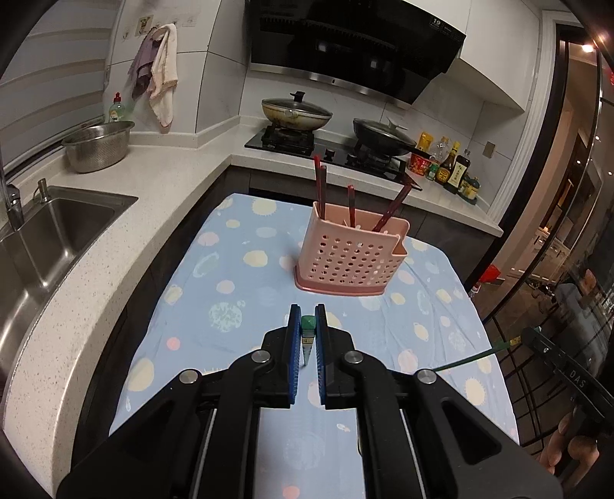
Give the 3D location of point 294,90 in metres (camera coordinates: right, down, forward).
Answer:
(-0.073, -0.864, 1.074)

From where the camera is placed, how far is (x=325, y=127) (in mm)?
1213

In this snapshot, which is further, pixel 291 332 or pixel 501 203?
pixel 501 203

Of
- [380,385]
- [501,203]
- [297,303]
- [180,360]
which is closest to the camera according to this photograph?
[380,385]

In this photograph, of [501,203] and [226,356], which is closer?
[226,356]

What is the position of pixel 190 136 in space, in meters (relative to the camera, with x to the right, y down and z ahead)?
(-0.404, -0.388, 0.679)

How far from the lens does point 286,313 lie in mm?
371

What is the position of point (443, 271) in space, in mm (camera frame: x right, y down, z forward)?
(382, 65, 587)

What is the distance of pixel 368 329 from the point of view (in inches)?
15.01

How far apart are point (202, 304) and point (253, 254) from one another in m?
0.152

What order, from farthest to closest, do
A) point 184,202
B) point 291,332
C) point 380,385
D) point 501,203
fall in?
point 501,203 > point 184,202 > point 291,332 > point 380,385

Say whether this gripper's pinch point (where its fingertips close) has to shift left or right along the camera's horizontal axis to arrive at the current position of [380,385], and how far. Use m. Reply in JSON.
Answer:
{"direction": "right", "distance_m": 0.023}

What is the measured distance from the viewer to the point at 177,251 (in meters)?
0.475

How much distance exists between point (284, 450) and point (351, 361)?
9.41 inches

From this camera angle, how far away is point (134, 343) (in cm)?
27.6

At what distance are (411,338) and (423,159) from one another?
1.090m

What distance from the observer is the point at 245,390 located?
61 millimetres

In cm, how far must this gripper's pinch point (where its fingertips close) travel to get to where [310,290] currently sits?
29.3

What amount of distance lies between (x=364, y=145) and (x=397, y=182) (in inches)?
11.83

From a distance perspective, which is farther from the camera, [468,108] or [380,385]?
[468,108]

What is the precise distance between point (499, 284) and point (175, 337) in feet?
9.879

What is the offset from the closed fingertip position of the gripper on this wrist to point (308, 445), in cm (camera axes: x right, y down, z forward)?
(0.2, 20.3, 8.3)

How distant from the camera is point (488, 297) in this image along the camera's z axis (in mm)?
1797

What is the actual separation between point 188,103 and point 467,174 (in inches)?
57.71

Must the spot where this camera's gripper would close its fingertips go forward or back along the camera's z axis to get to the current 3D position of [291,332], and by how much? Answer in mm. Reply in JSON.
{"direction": "back", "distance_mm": 33}

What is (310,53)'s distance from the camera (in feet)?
2.797

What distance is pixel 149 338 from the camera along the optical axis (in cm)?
26.2
